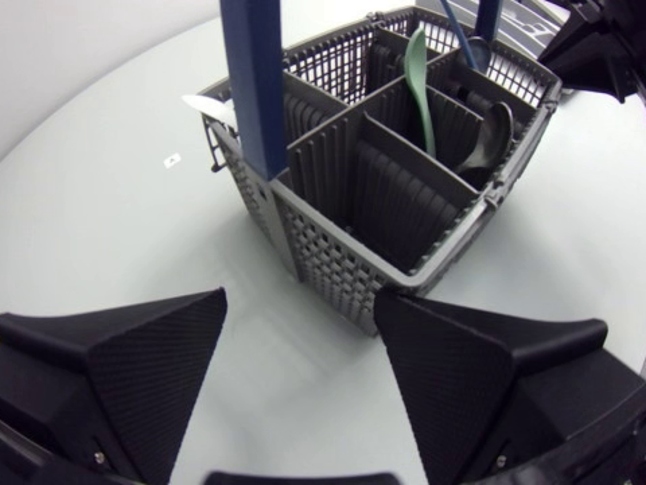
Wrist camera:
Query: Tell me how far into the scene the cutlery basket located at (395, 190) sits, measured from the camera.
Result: 16.4 cm
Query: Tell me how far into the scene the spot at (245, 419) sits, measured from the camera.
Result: 17.4 cm
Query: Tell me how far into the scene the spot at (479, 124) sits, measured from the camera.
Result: 15.1 cm
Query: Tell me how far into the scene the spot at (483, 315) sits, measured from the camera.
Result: 6.8 cm
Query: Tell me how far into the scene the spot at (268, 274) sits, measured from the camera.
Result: 22.3 cm
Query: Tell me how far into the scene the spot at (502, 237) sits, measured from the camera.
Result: 22.8 cm
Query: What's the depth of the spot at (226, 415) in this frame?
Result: 17.5 cm
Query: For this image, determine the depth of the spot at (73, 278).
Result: 22.2 cm
